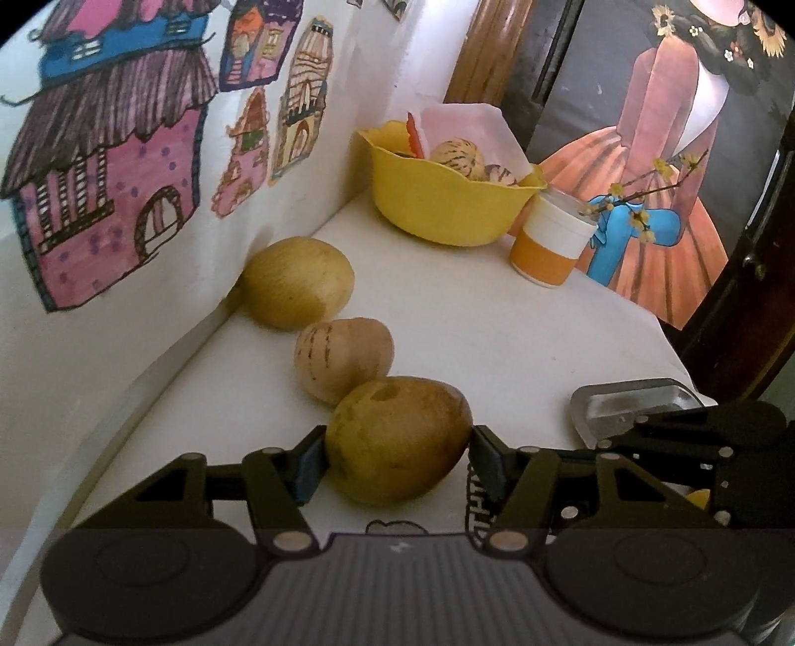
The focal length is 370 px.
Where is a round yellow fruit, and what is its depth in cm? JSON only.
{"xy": [343, 353], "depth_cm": 16.2}
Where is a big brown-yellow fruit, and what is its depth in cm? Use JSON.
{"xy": [398, 434], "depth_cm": 12.8}
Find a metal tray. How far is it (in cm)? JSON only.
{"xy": [602, 411], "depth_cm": 24.3}
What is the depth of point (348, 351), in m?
0.16
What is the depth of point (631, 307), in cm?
47.3
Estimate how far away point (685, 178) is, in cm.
55.6
